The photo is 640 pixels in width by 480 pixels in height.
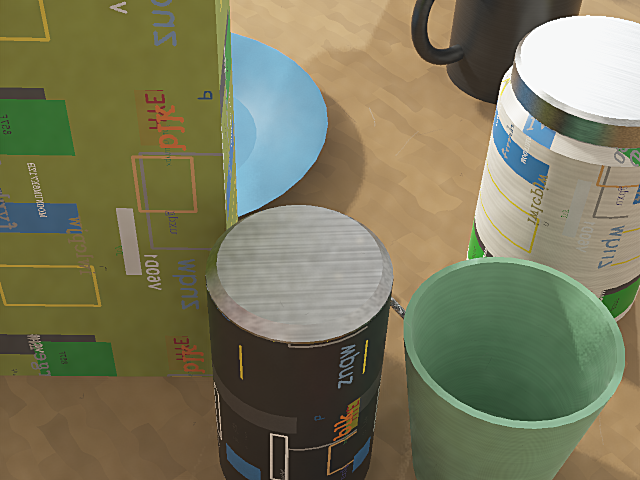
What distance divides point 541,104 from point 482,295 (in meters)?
0.082

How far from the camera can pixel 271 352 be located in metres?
0.321

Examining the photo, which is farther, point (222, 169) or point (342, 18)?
point (342, 18)

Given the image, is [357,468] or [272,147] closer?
[357,468]

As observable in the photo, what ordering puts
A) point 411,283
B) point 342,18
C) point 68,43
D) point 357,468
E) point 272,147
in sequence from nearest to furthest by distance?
1. point 68,43
2. point 357,468
3. point 411,283
4. point 272,147
5. point 342,18

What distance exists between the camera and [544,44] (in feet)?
1.375

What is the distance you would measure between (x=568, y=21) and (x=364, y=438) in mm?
207

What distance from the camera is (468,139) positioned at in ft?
1.913

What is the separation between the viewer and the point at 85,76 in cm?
33.0

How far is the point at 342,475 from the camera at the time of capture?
1.259 ft

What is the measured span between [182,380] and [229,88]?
14.2 centimetres

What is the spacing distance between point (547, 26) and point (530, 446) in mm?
192

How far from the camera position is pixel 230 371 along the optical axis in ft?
1.125

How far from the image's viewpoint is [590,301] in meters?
0.375

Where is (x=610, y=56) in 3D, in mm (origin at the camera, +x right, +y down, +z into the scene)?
(125, -79, 414)

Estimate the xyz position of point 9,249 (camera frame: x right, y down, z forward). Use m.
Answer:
(-0.125, 0.004, 0.388)

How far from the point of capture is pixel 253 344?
0.322m
